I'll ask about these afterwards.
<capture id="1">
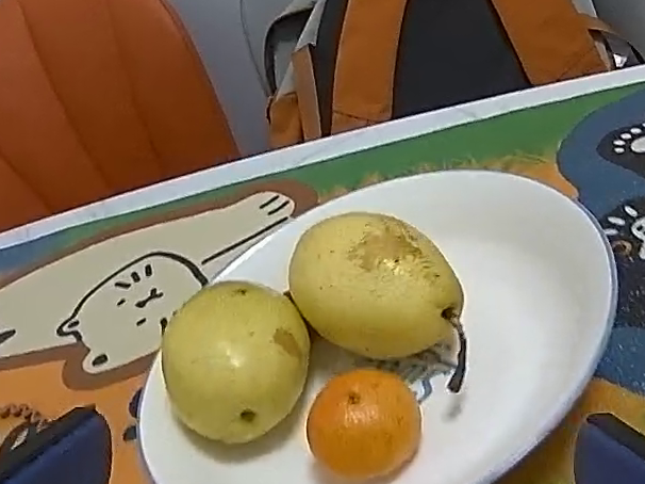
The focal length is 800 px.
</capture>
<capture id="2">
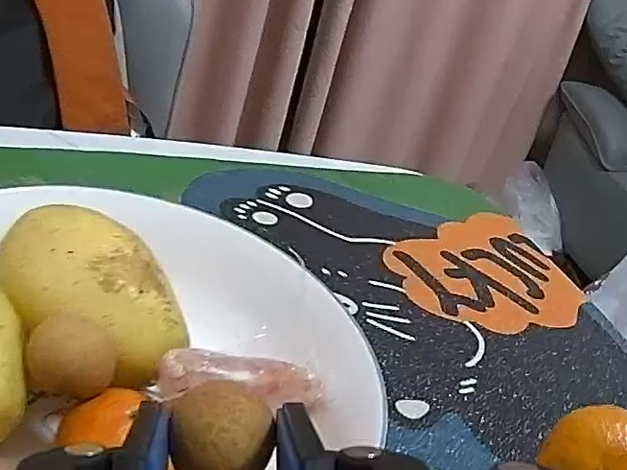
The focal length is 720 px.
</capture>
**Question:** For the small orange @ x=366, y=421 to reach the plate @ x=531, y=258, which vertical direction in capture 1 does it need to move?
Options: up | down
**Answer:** up

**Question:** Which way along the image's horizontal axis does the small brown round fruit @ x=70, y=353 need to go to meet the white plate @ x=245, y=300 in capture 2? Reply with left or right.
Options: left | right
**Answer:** right

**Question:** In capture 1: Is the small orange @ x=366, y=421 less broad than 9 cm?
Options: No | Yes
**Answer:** Yes

